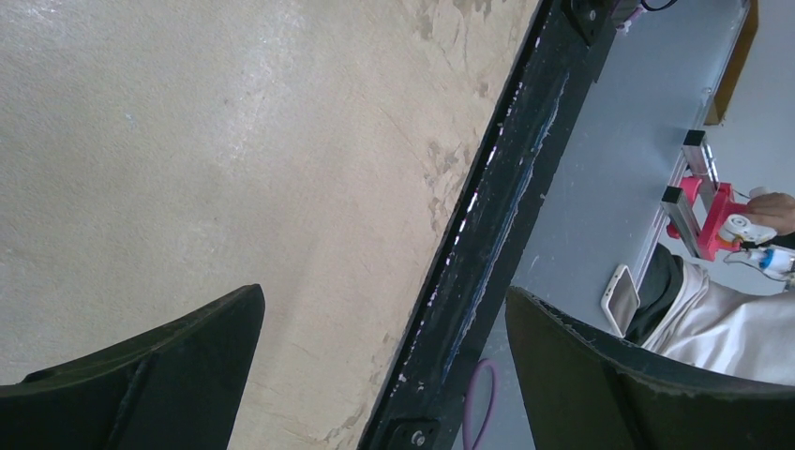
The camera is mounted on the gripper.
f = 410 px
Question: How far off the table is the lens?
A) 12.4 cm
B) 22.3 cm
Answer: B)

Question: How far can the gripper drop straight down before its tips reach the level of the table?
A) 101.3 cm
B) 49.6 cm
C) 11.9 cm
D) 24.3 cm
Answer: C)

